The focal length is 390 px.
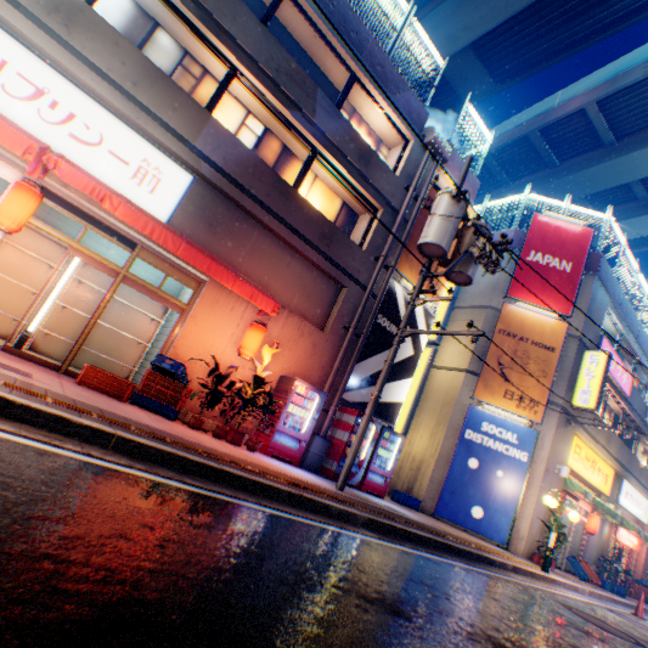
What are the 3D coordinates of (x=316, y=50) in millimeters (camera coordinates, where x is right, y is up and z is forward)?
(-204, 8300, 12294)

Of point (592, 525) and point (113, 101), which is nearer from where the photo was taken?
point (113, 101)

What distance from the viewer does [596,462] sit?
56.6 feet

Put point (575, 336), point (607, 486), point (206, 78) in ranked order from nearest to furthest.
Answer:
point (206, 78) → point (575, 336) → point (607, 486)

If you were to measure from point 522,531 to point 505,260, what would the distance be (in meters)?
10.9

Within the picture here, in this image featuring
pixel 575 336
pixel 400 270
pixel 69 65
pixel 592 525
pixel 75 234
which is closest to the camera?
pixel 69 65

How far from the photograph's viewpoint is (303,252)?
11127 mm

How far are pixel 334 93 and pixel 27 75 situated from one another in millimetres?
8467

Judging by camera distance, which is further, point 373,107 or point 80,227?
point 373,107

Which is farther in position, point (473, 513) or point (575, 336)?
point (575, 336)

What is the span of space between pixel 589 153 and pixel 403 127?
19567 millimetres

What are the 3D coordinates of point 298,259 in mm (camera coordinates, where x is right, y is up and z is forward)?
(-724, 1837, 11365)

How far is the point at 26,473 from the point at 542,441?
16000mm

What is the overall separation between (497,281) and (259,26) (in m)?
12.6

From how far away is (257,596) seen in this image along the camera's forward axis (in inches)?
91.7

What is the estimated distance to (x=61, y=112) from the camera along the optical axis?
8.13 metres

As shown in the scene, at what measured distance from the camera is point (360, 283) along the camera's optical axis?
1236 centimetres

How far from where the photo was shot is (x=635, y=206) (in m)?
27.1

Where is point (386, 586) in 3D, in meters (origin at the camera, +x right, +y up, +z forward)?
(0.61, -2.57, 3.66)

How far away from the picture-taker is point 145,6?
32.0 ft

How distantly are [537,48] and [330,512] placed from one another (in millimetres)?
28267

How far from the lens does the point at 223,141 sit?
9.80 metres

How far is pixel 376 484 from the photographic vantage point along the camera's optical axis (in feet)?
38.0
